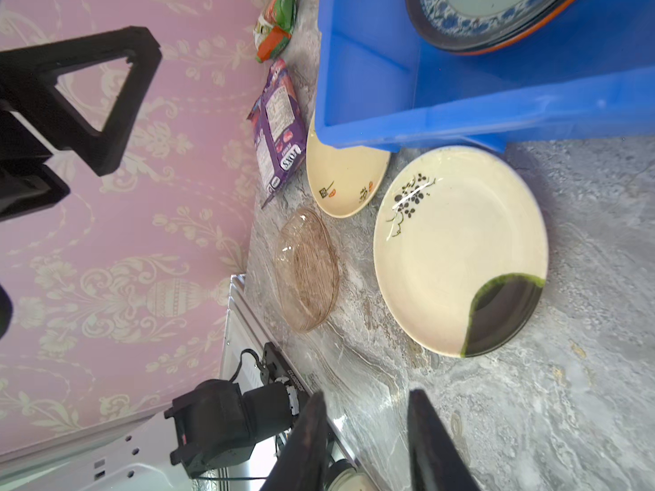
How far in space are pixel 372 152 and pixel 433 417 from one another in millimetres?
268

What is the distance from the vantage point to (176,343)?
2.252 ft

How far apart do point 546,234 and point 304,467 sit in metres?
0.193

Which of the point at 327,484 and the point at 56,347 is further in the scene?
the point at 56,347

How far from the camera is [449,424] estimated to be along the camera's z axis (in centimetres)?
24.4

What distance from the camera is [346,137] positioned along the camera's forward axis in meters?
0.194

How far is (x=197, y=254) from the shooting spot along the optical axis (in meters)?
0.643

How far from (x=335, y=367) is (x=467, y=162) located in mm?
275

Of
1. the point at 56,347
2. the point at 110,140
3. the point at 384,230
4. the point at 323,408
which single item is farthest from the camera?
the point at 56,347

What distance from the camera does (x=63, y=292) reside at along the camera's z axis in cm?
55.4

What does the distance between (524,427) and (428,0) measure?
29.7 cm

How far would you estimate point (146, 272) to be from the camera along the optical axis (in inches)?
23.90

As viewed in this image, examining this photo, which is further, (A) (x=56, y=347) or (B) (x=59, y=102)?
(A) (x=56, y=347)

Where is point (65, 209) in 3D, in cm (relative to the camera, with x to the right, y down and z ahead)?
(-39.4, -5.2, 51.6)

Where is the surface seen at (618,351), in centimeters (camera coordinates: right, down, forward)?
(16.3, 5.6, 15.1)

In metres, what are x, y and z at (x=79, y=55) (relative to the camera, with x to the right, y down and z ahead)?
(-0.129, -0.095, 0.174)

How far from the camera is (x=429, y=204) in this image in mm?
251

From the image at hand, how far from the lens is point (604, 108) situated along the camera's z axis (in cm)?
8.4

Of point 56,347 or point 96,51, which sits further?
point 56,347

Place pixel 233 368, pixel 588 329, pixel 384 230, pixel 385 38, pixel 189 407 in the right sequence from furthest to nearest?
pixel 233 368 > pixel 189 407 > pixel 384 230 > pixel 385 38 > pixel 588 329

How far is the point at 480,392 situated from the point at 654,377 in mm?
106

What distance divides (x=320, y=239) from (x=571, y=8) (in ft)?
1.014

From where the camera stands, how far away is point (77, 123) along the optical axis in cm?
18.6
